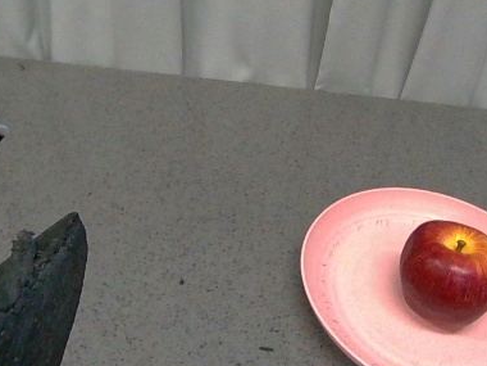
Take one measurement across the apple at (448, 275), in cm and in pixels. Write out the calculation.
True span ≈ 8.1 cm
Edge pixels: (427, 319), (473, 227)
Span in the image = √((473 − 427)² + (319 − 227)²) = 103 px
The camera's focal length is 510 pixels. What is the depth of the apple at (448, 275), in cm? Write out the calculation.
Distance from the camera = focal length × true span / span in the image = 510 × 8.1 / 103 = 40.1 cm
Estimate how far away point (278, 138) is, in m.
0.645
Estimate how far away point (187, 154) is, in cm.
60.4
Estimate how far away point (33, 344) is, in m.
0.079
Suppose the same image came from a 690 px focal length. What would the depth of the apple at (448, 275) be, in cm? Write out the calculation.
Distance from the camera = focal length × true span / span in the image = 690 × 8.1 / 103 = 54.3 cm
